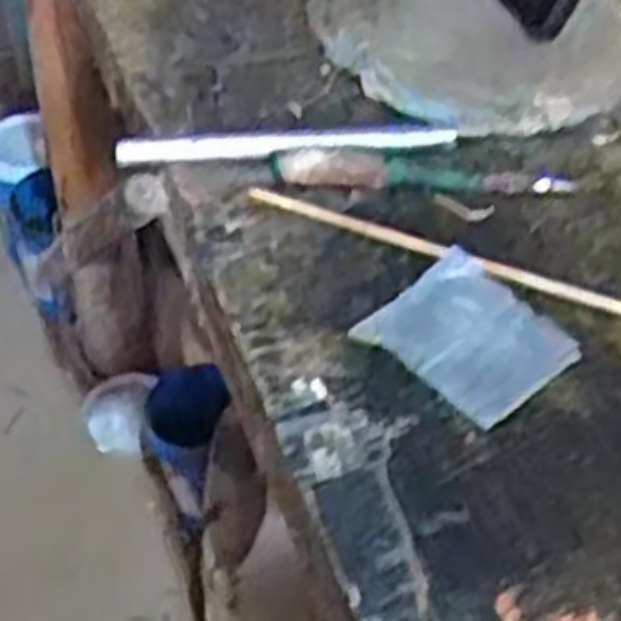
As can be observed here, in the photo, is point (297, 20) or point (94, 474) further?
point (94, 474)

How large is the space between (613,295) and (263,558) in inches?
13.54

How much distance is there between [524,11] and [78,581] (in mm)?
613

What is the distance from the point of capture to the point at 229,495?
0.853 m

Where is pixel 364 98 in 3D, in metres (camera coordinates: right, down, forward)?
(0.027, -0.107, 0.616)

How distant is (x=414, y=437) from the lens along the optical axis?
478 millimetres

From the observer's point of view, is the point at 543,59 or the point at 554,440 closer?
the point at 554,440

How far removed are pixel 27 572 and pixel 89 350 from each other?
0.724ft

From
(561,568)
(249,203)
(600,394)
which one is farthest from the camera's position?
(249,203)

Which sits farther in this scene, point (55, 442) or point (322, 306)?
point (55, 442)

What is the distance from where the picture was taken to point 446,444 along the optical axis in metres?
0.476

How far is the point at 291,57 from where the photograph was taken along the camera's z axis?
0.632 m

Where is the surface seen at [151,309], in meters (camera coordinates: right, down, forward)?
(-0.144, -0.001, 1.090)

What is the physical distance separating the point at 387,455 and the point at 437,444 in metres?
0.020

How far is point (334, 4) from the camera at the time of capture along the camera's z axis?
662 millimetres

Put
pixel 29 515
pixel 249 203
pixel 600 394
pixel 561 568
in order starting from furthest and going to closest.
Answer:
pixel 29 515 > pixel 249 203 > pixel 600 394 > pixel 561 568

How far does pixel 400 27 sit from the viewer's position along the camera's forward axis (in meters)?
0.636

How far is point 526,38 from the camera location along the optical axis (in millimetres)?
639

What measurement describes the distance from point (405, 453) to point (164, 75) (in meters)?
0.257

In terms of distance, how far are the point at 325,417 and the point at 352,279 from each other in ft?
0.248

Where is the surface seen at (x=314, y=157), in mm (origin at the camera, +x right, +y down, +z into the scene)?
(2, -71, 565)

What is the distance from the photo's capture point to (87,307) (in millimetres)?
1100

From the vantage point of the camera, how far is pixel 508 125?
0.603 m
